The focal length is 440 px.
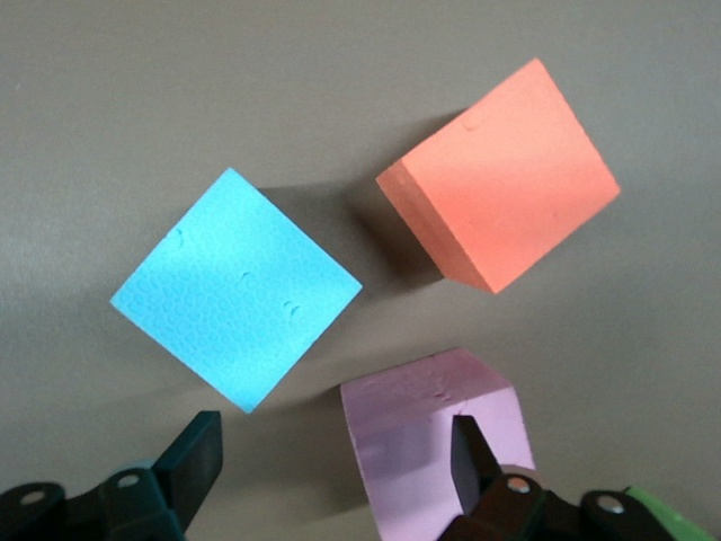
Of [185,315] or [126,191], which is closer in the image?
[185,315]

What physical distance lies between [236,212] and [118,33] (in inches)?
4.58

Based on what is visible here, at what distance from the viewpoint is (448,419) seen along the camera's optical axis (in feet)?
0.525

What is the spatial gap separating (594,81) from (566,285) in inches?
4.10

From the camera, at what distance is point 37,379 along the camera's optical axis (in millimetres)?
197

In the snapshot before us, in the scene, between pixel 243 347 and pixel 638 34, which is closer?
pixel 243 347

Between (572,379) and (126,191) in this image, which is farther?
(572,379)

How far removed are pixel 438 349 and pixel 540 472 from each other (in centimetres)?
9.0

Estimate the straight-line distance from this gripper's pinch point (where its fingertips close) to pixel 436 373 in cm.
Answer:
5.6

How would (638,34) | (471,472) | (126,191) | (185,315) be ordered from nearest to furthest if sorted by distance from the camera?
(471,472) → (185,315) → (126,191) → (638,34)

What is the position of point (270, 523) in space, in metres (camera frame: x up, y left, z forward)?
(-0.124, 0.046, 0.217)

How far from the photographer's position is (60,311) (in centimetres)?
19.6

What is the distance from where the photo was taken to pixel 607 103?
0.725ft

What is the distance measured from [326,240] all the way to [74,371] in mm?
130

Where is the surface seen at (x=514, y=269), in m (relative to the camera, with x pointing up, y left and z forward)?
(0.002, -0.055, 0.159)

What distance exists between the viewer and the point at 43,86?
0.187 m

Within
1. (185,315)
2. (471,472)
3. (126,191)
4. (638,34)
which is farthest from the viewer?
(638,34)

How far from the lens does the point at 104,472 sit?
8.03 inches

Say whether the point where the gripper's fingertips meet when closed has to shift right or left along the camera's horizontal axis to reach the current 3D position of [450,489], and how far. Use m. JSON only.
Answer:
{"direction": "right", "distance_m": 0.042}

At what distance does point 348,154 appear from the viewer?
0.206m

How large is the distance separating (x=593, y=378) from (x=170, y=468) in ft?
0.689

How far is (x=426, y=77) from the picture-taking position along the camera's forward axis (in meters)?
0.208

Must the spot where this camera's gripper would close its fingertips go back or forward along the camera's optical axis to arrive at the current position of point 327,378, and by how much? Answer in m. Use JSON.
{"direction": "forward", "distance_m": 0.050}

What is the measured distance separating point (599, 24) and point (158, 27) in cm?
21.1

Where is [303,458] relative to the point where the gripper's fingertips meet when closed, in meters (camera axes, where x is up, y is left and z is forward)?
(-0.028, 0.020, 0.052)

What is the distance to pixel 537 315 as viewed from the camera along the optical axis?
226mm

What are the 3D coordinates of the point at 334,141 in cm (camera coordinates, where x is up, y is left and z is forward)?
(6.3, 1.4, 20.5)
